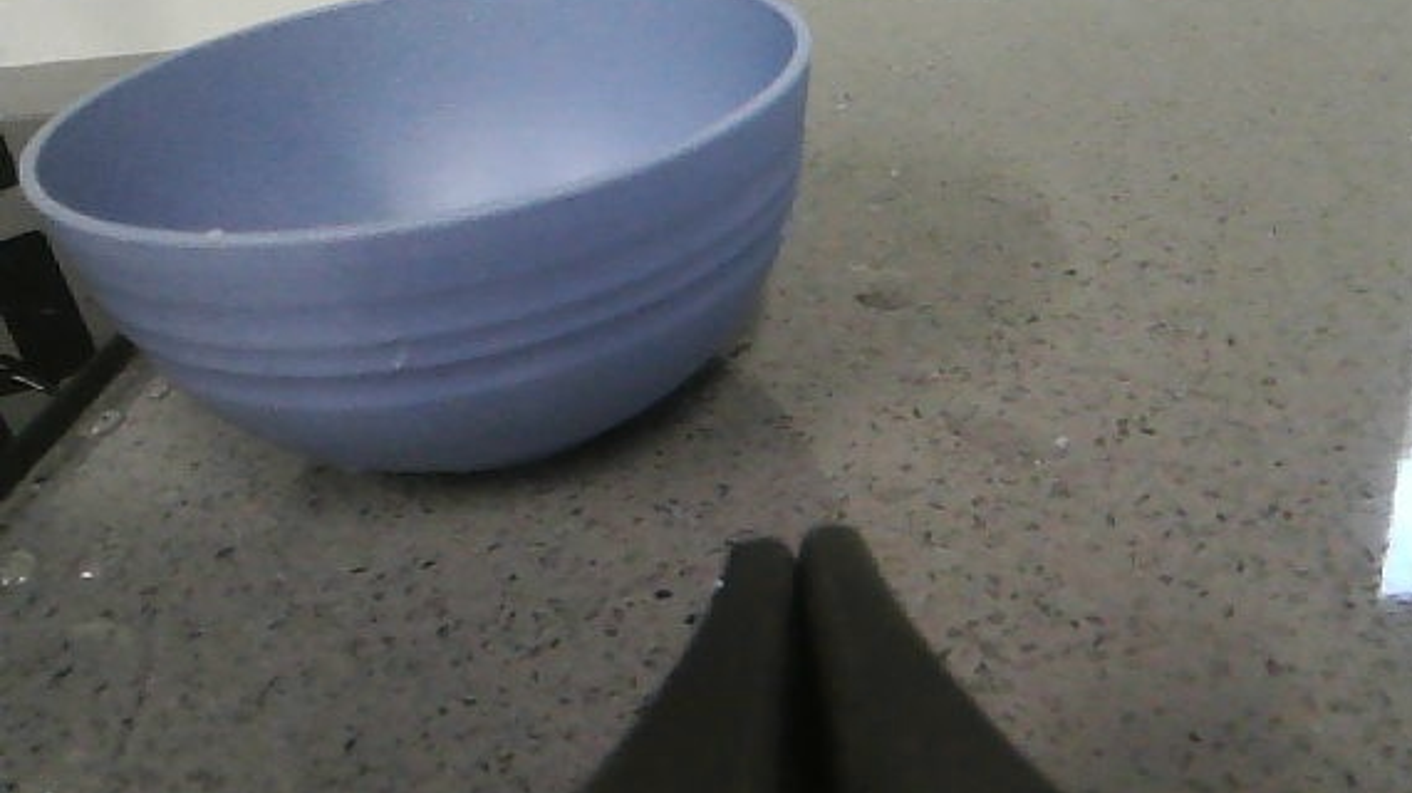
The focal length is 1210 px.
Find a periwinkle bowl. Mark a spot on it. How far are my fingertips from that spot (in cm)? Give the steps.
Where the fingertips would meet: at (809, 623), depth ~ 11.7 cm
Periwinkle bowl: at (427, 231), depth ~ 17.6 cm
Forward = object depth - fingertip depth = 17.6 - 11.7 = 5.9 cm
Right of the fingertips ~ -5.5 cm
Down from the fingertips ~ -4.1 cm
Distance = sqrt(forward**2 + right**2 + down**2) = sqrt(5.9**2 + (-5.5)**2 + (-4.1)**2) = 9.0 cm
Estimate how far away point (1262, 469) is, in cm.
22.5
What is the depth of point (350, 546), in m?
0.231
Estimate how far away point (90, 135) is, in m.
0.241
